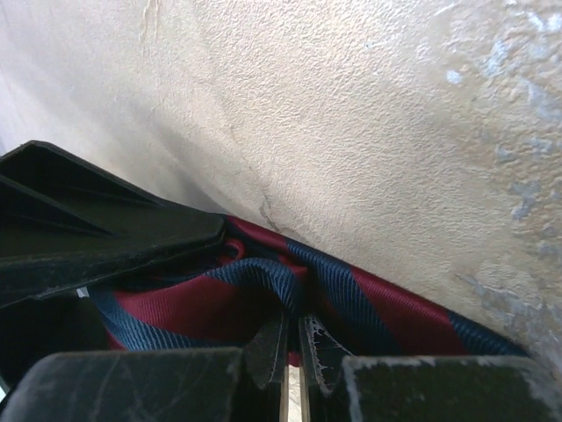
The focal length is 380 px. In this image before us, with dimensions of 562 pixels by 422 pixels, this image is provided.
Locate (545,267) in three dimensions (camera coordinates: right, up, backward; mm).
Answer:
(56, -12, -77)

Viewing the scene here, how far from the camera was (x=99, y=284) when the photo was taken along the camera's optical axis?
0.134 meters

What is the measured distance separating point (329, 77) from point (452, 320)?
7.1cm

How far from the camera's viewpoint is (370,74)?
8.5cm

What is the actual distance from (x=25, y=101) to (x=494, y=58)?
0.343 metres

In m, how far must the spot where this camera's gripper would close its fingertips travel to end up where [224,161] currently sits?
0.063

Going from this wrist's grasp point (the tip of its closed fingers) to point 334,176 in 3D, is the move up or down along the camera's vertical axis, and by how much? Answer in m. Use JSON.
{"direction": "up", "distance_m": 0.048}

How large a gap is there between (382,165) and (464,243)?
27 mm

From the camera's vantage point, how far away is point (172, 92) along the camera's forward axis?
148mm

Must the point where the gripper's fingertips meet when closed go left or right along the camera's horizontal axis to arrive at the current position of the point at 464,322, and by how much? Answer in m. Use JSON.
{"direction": "right", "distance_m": 0.043}

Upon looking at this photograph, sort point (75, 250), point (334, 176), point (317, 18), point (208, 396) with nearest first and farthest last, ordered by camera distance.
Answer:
point (208, 396) → point (317, 18) → point (334, 176) → point (75, 250)

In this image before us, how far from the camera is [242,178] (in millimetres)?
142

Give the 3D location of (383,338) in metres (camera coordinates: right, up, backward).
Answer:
(0.032, -0.040, -0.117)

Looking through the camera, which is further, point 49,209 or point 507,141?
point 49,209

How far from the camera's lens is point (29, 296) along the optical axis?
0.118 metres

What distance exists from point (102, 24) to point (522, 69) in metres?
0.160

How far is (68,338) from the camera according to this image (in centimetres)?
17.8

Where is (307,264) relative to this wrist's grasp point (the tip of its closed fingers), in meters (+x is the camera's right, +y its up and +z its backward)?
(0.003, 0.020, 0.016)

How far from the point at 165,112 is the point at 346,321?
109mm

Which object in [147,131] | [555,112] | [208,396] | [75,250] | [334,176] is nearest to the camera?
[208,396]

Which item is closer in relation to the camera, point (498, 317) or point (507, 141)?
point (507, 141)

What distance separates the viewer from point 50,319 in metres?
0.178

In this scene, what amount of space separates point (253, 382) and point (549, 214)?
67 millimetres

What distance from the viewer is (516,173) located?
0.238 feet

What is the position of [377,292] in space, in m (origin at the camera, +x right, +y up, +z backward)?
(0.029, -0.025, -0.114)

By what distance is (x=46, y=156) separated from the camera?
151mm

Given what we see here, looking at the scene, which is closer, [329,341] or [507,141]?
[507,141]
